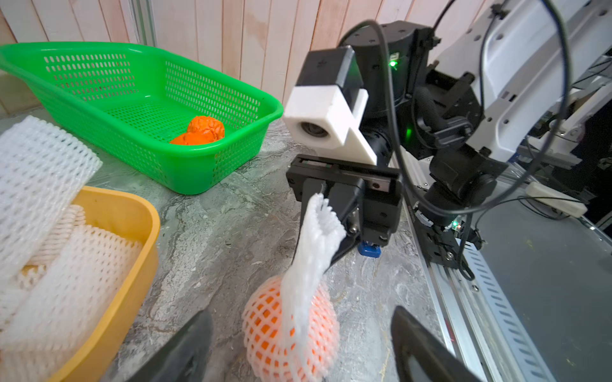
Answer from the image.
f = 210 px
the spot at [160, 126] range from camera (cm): 41.5
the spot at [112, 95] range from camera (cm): 42.3
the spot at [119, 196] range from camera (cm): 20.5
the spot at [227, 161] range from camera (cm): 32.5
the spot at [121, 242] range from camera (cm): 21.5
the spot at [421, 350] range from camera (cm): 7.0
